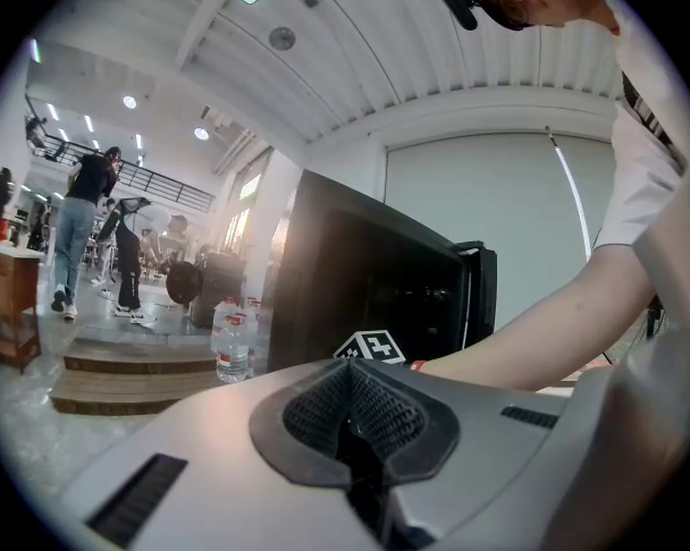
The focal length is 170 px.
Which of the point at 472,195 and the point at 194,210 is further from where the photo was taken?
the point at 194,210

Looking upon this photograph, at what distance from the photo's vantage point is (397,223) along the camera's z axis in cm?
23.9

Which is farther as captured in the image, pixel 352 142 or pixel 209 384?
pixel 352 142

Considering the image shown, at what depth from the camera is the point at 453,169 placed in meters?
1.381

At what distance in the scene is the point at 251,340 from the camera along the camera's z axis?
1343 millimetres

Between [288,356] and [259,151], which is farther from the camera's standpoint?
[259,151]

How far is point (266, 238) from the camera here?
2.517 metres

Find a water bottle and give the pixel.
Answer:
(232, 341)

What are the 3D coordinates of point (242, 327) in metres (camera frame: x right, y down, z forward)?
(-0.854, 0.429, 1.282)

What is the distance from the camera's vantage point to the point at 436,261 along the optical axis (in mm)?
318

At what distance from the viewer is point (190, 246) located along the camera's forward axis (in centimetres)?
459.5

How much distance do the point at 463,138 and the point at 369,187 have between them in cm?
123.8

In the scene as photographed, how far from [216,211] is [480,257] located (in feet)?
23.255

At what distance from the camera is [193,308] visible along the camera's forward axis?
1647 millimetres

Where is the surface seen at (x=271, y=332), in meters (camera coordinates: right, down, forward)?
(-0.069, 0.054, 0.150)

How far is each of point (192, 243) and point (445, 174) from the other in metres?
6.899

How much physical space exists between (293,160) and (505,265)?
9.781 ft

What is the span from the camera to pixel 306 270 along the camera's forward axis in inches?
6.75
